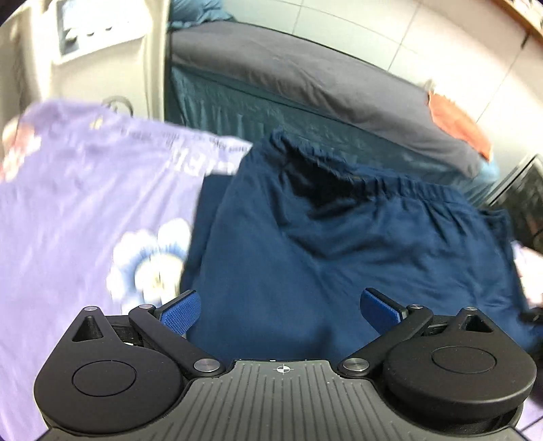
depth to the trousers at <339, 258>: 26.4 cm
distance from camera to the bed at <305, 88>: 74.7 cm
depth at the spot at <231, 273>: 23.3 cm
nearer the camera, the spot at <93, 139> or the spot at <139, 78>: the spot at <93, 139>
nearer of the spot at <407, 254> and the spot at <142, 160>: the spot at <407, 254>
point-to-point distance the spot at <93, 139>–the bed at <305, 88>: 64.5 cm
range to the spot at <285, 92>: 78.1 cm
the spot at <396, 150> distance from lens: 75.5 cm
